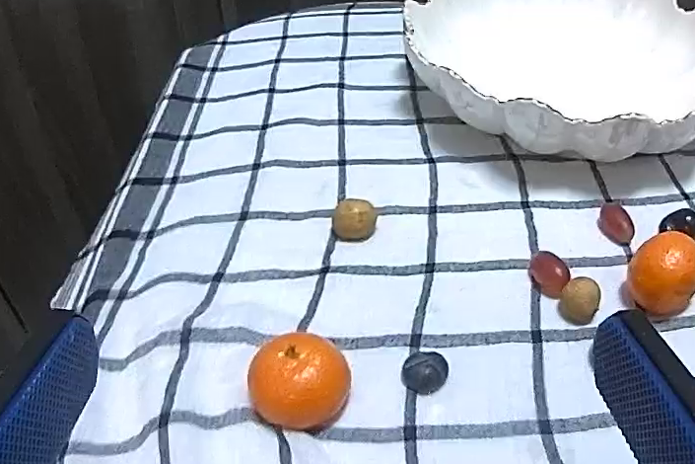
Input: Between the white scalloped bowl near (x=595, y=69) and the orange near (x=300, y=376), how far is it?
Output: 40.1 centimetres
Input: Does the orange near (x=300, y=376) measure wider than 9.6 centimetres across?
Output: No
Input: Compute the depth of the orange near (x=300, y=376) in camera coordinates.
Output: 25.3 centimetres
